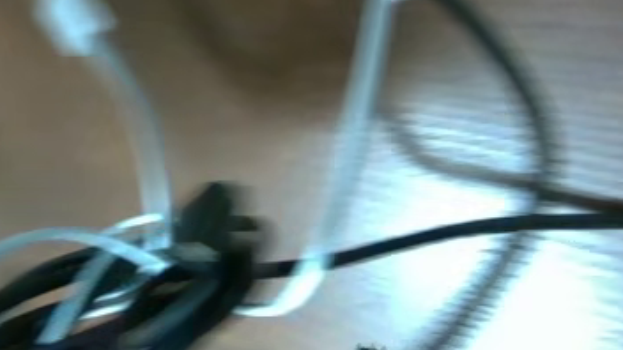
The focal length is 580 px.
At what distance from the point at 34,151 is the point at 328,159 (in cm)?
17.0

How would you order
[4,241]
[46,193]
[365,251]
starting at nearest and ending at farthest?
[365,251] → [46,193] → [4,241]

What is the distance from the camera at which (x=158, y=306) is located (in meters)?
0.120

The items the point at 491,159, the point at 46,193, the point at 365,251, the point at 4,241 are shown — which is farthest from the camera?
the point at 4,241

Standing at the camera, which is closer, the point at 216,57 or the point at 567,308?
the point at 567,308

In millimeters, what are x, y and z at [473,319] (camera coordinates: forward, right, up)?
(200, 56, -50)

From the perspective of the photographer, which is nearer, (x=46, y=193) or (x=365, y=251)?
(x=365, y=251)

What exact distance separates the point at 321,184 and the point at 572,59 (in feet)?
0.297

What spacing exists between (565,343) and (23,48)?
0.836ft

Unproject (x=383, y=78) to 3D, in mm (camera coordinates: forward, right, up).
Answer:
(184, 22, 30)

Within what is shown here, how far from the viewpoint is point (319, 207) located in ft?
0.702

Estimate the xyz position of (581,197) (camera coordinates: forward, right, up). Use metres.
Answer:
(0.169, 0.077, -0.007)

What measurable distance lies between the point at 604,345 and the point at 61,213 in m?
0.254

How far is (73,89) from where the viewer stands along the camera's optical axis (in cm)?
25.6

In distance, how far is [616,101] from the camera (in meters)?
0.156

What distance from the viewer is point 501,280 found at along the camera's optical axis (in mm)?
190

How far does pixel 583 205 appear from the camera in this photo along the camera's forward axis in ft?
0.556

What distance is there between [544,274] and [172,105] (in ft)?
0.490

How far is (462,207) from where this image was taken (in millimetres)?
187

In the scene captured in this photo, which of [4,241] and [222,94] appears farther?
[4,241]

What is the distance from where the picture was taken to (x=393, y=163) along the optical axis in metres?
0.193

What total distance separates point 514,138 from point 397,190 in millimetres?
42

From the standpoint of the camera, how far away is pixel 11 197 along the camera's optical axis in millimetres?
314
